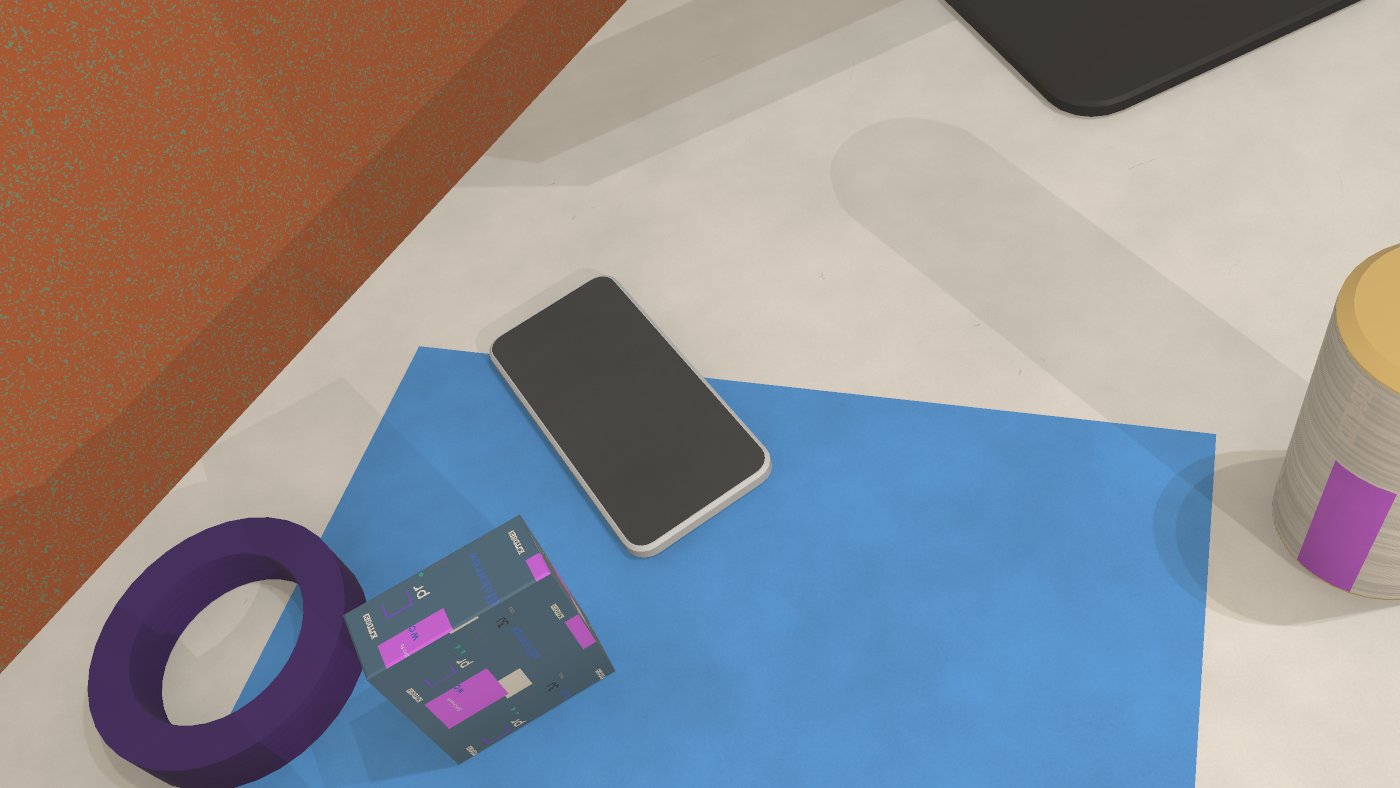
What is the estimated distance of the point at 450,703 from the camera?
16.69 inches

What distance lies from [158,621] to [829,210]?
14.18 inches

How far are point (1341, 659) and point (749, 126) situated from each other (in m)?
0.382

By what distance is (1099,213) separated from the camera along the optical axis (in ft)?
1.808

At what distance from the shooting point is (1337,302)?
357 mm

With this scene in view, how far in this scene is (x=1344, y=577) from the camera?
41.4 centimetres

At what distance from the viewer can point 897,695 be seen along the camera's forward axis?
436 mm

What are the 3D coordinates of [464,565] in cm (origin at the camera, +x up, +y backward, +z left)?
(-5.9, -40.9, 8.1)

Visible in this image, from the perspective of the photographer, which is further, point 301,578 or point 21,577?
point 21,577

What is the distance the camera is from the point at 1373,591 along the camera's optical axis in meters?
0.412

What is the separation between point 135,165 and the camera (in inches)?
25.67

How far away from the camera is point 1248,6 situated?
59.7cm

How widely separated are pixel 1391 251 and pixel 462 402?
0.386 m

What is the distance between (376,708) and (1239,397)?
1.215 feet

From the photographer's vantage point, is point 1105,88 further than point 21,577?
No

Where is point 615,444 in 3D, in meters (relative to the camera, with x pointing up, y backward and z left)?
(-0.022, -0.521, 0.037)

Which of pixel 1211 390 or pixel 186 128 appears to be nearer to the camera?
pixel 1211 390
